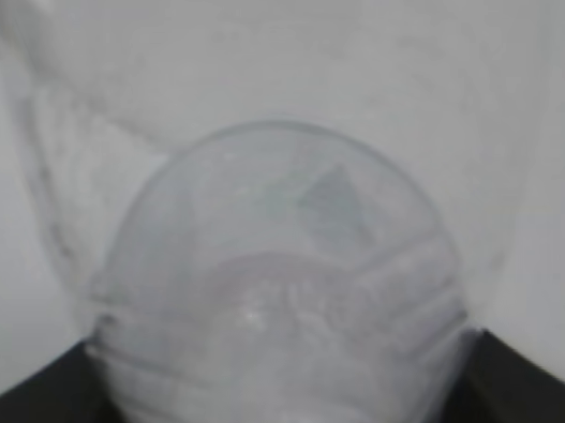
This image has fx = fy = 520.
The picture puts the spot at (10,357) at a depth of 360 mm.
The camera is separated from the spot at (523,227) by 386 mm.
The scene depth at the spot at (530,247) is 389 mm.
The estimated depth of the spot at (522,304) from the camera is 413 mm.
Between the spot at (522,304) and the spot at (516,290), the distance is 12 mm.
